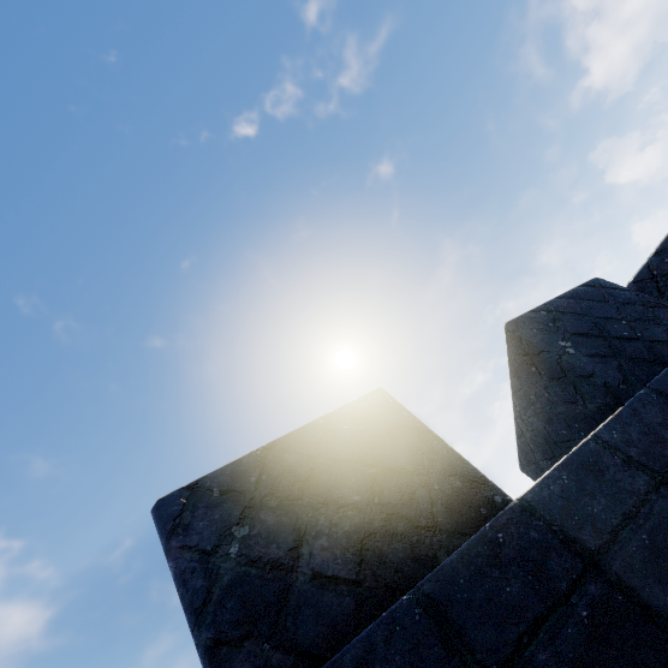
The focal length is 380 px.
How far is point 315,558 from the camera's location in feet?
4.86

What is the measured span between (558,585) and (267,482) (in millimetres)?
1156

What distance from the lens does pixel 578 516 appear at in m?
1.35

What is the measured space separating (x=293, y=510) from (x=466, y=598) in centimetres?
77

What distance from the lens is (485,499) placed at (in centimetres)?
170

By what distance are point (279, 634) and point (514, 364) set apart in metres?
2.40

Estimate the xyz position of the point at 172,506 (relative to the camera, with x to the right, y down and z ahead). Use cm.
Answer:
(-71, 76, 165)

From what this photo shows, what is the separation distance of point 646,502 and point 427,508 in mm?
789

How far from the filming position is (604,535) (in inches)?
50.9

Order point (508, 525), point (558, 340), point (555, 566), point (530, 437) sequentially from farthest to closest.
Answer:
point (530, 437) > point (558, 340) > point (508, 525) > point (555, 566)

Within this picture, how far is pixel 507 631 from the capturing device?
1064mm

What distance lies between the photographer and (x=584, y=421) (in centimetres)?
262

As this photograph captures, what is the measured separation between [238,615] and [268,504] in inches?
16.7

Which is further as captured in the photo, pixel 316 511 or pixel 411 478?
pixel 411 478

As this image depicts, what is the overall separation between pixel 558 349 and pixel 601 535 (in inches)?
62.7

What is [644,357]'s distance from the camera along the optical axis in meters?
2.55

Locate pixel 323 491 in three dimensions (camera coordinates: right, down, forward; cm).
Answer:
(-5, 72, 172)

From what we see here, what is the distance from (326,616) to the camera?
1.32m

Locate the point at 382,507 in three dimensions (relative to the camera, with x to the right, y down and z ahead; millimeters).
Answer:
(210, 759, 1659)

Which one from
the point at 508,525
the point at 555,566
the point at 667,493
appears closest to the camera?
the point at 555,566

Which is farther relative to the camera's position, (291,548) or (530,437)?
(530,437)

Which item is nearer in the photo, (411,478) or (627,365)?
(411,478)

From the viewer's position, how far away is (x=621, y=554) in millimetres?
1241
